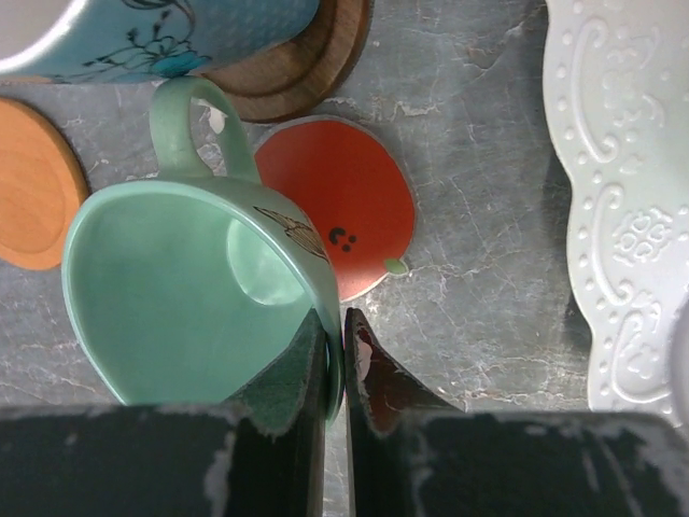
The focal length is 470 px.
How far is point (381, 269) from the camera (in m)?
0.202
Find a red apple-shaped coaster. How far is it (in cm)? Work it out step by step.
Position in the image: (347, 205)
Edges: (297, 123), (396, 273)
Span in the image = √((396 - 297)² + (273 - 123)²) = 180 px
Real span ≈ 7.5 cm
Depth = focal length × real span / span in the image = 470 × 7.5 / 180 = 19.6 cm
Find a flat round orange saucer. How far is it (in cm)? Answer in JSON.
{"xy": [13, 181], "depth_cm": 23.8}
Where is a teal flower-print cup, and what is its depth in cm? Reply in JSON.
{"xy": [94, 38], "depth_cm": 8.9}
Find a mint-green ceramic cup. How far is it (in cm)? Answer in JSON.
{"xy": [191, 291], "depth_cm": 16.8}
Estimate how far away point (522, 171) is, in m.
0.173
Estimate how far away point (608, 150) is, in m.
0.149
